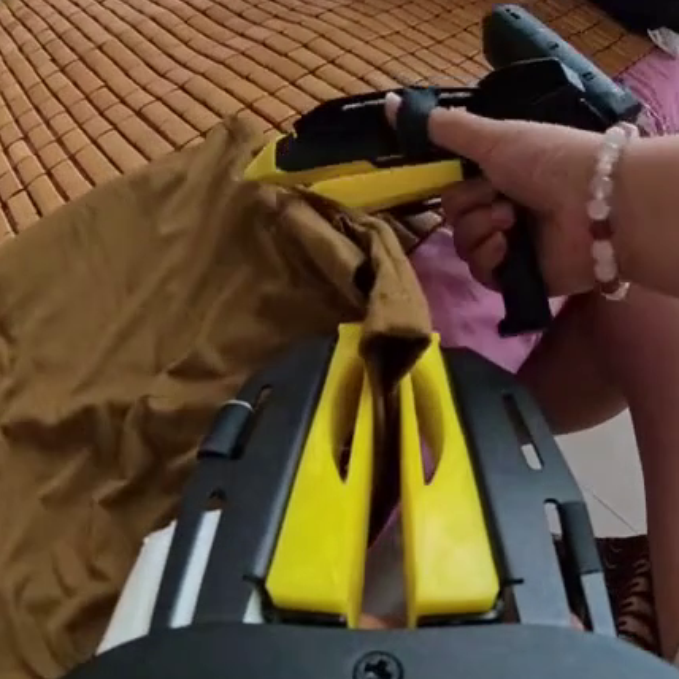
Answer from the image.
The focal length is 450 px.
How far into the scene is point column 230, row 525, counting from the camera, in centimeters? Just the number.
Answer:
7.2
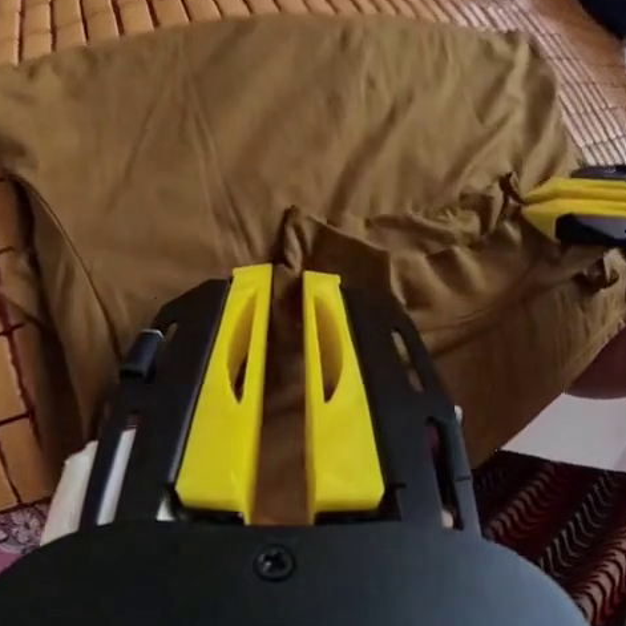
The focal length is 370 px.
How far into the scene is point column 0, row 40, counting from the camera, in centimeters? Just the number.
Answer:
17.3
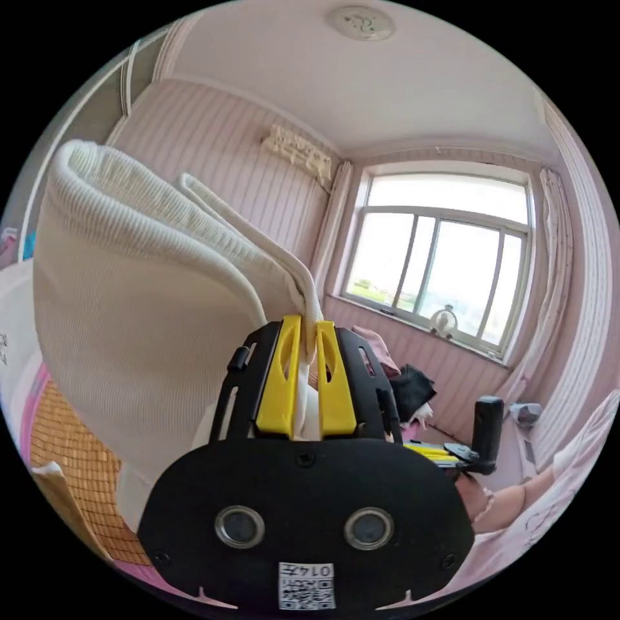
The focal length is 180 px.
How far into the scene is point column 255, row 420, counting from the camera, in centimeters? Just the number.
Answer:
6.1
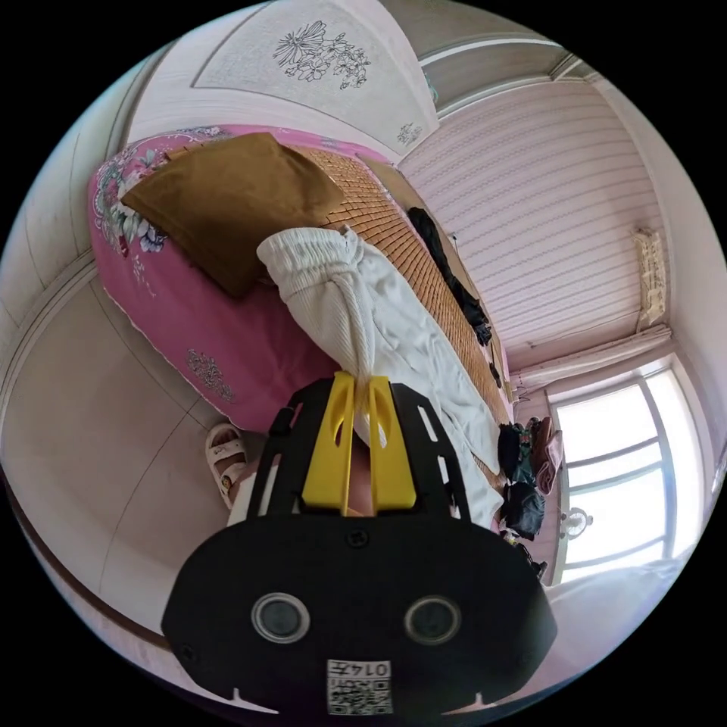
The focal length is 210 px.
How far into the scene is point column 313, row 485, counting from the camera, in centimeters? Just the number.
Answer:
6.3
